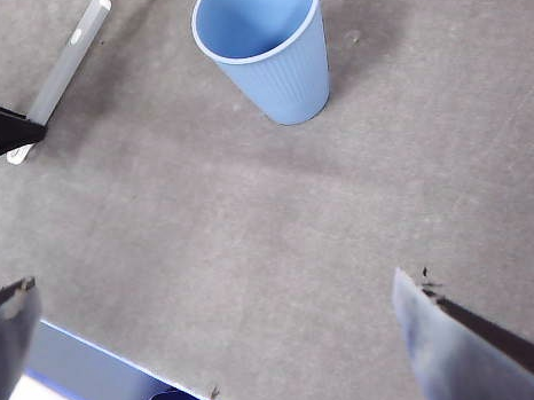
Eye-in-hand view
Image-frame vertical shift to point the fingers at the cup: up
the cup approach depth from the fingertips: 30 centimeters
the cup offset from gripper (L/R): right: 3 centimeters
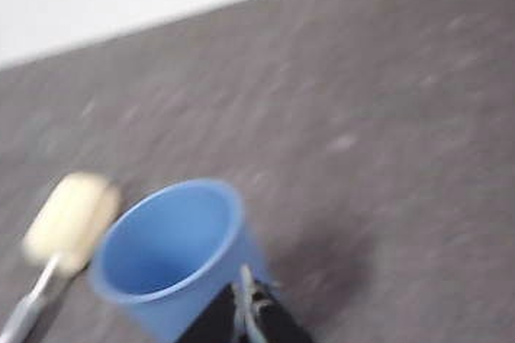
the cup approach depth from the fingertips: 22 centimeters
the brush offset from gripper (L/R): left: 15 centimeters
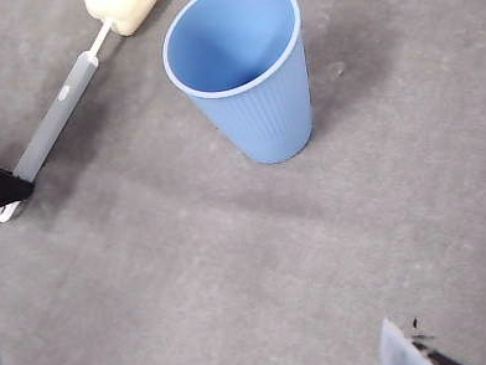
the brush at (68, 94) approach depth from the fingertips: 39 centimeters
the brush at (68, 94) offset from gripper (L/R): left: 11 centimeters
